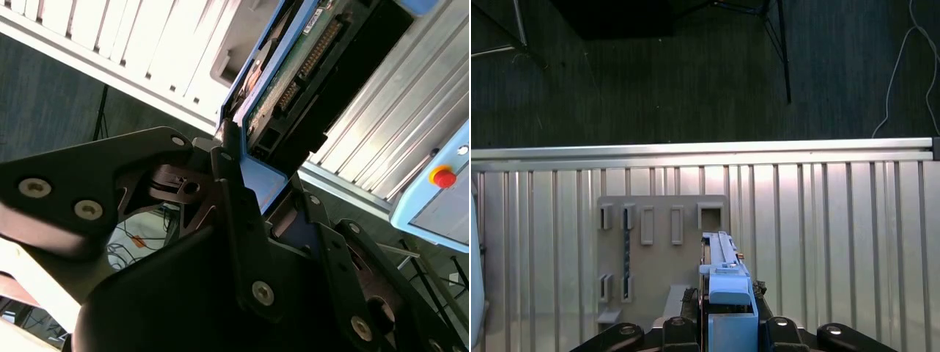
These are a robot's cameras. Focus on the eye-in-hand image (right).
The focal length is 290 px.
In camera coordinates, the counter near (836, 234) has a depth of 0.47 m.
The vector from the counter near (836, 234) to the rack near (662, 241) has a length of 0.28 m.
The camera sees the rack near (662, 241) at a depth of 0.45 m.
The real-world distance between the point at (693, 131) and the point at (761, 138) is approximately 0.30 m.
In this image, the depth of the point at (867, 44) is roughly 1.32 m.
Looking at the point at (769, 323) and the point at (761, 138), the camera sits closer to the point at (769, 323).
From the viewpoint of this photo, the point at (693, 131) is 1.29 m away.
